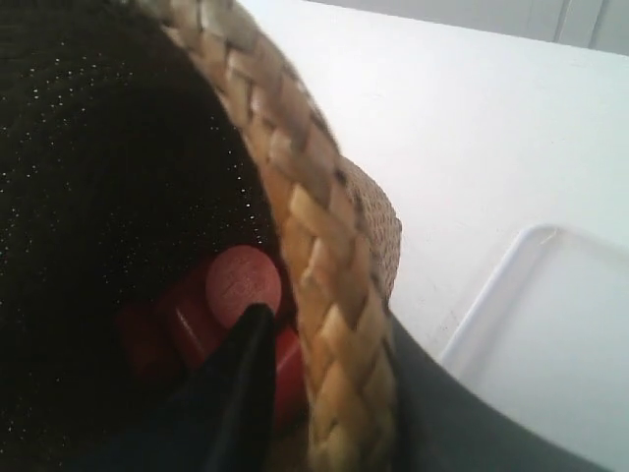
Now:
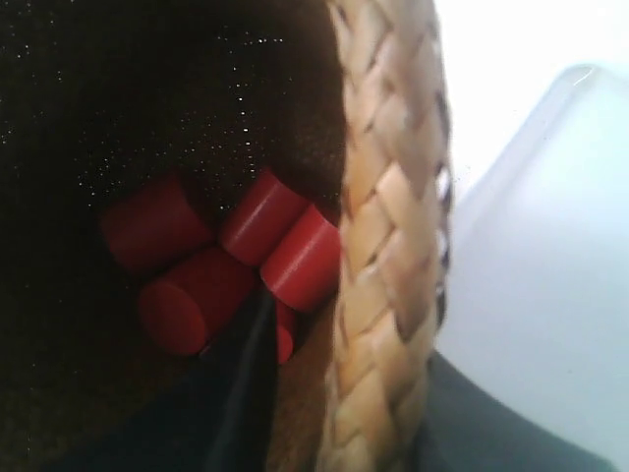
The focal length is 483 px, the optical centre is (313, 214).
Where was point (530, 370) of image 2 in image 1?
out of view
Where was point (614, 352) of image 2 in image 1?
out of view
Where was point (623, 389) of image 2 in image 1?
out of view
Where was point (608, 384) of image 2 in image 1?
out of view
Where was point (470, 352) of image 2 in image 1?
out of view
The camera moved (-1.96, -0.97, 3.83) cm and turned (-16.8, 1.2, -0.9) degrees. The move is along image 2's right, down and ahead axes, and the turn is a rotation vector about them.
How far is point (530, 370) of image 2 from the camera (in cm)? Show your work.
Same point in image 1: out of view, so can't triangulate
Depth ≈ 30.2 cm
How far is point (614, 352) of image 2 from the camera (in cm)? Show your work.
Same point in image 1: out of view, so can't triangulate
Depth ≈ 30.0 cm
